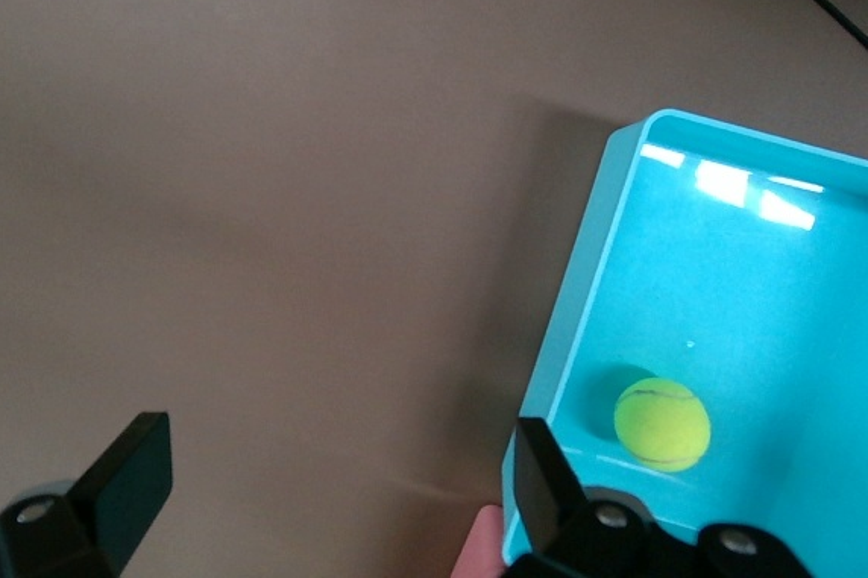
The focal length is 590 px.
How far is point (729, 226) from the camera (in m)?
0.45
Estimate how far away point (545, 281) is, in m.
0.47
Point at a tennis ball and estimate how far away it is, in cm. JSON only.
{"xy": [660, 417], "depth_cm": 41.5}
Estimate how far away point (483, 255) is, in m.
0.47
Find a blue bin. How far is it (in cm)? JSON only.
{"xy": [718, 273], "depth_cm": 45.7}
